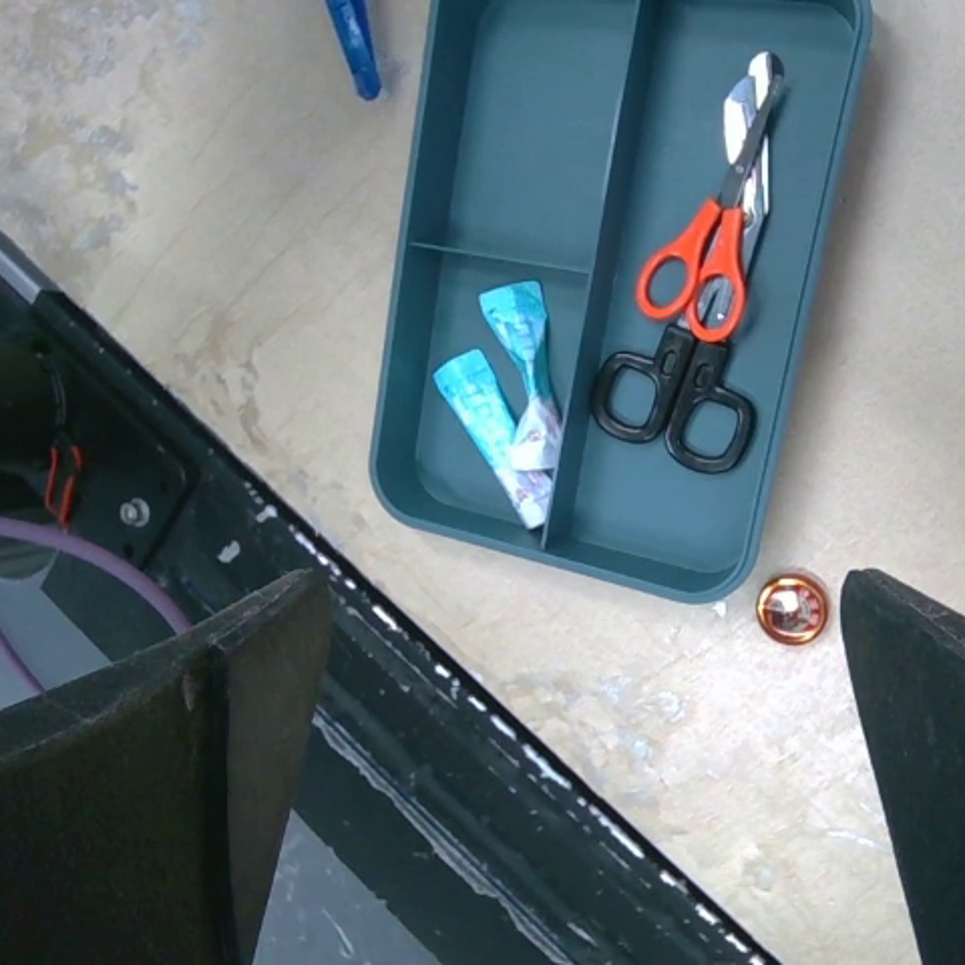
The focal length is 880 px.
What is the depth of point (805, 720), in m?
0.331
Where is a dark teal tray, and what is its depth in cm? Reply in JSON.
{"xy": [567, 145], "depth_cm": 33.2}
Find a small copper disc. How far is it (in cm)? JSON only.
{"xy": [793, 608], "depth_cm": 32.2}
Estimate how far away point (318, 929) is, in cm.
41.6
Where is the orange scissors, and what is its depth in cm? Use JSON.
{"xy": [704, 250], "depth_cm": 31.5}
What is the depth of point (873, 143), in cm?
29.7
